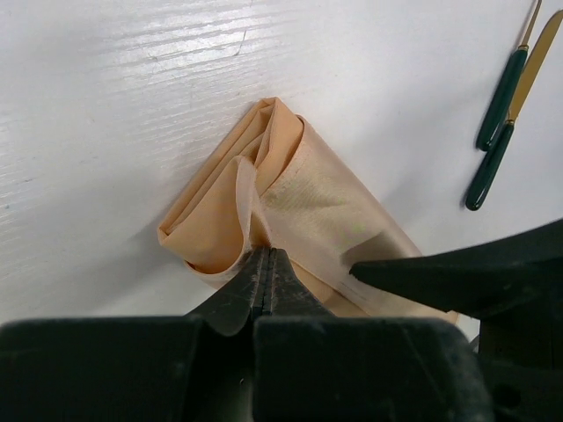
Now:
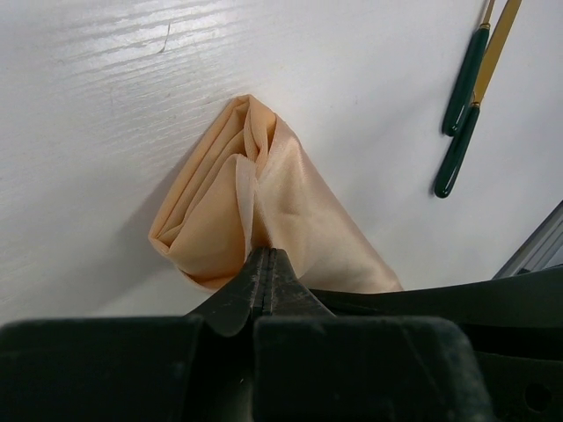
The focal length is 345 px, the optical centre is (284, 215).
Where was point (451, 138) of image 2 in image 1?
[485, 153]
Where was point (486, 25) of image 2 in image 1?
[524, 46]
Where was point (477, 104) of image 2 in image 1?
[511, 121]
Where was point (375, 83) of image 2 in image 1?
[417, 95]
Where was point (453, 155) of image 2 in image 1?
[485, 170]
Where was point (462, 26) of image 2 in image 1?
[501, 47]
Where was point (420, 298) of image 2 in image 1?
moved
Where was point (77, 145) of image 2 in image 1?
[160, 132]
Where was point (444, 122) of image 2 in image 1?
[479, 137]
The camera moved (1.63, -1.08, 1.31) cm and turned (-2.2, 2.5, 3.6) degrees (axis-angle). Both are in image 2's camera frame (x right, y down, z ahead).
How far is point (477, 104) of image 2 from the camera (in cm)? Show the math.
In image 1: (511, 121)
Lens distortion: small
Corrected for the turn = (511, 121) rotated by (2.2, -2.5, -3.6) degrees = (486, 96)
Parallax in x = 486 - 477 = 9 px, too small to triangulate
Depth ≈ 28.2 cm
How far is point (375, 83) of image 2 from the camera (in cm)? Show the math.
In image 1: (417, 95)
Lens distortion: small
Corrected for the turn = (417, 95) rotated by (2.2, -2.5, -3.6) degrees = (394, 74)
Parallax in x = 394 - 375 = 19 px
Pixels from centre = 394 - 284 = 110 px
Depth = (focal length · move right - pixels from centre · move ahead) / parallax = (345 · 1.63 - 110 · 1.31) / 19 = (562.35 - 144.1) / 19 = 418.25 / 19 = 22.0 cm
